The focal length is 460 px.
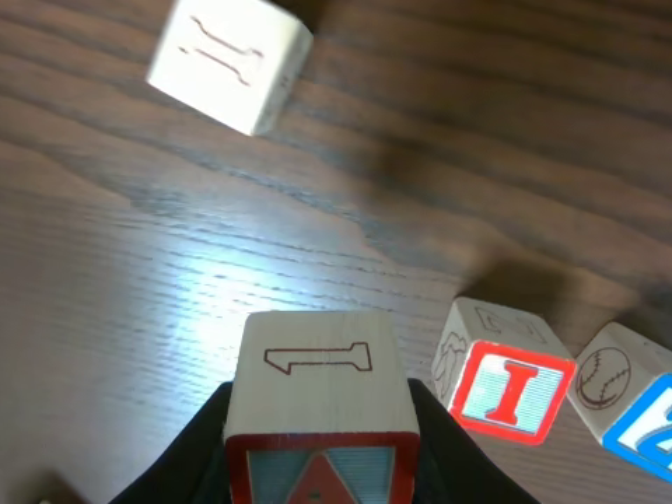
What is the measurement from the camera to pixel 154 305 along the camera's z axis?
6.46 inches

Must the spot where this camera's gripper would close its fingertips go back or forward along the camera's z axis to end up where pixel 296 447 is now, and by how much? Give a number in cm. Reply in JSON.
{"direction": "back", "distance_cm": 2.1}

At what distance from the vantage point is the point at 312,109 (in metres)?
0.140

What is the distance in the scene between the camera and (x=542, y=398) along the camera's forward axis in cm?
13.0

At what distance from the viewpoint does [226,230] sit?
15.3 cm

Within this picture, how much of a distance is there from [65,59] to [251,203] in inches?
2.94

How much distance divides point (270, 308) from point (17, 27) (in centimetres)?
12.2

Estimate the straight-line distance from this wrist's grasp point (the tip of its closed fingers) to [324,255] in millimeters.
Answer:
67

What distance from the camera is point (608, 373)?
5.59 inches

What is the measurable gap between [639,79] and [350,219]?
0.091 m

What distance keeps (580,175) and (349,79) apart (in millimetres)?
76

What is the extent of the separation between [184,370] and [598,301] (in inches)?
5.83

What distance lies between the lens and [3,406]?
0.184 metres

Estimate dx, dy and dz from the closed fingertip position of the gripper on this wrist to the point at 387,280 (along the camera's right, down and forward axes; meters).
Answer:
(0.022, -0.025, 0.060)

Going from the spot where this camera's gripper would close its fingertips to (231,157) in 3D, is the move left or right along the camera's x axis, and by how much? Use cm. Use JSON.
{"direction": "left", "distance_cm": 2.9}

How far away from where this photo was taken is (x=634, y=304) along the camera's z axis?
0.151 m

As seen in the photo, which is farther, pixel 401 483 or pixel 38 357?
pixel 38 357

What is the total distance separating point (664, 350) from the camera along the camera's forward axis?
5.82 inches

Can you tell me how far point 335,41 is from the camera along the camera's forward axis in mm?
133

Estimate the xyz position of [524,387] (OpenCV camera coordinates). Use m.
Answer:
(0.053, 0.038, 0.129)

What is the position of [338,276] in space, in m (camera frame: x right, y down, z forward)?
(0.001, 0.008, 0.155)

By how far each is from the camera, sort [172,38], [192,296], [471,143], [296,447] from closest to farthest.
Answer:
[296,447], [172,38], [471,143], [192,296]

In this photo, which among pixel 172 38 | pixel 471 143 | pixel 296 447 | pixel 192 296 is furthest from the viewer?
pixel 192 296

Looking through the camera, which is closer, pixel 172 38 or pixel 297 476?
pixel 297 476

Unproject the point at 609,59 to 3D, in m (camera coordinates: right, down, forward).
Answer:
(0.077, -0.054, 0.130)

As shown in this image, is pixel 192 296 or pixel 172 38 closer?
pixel 172 38
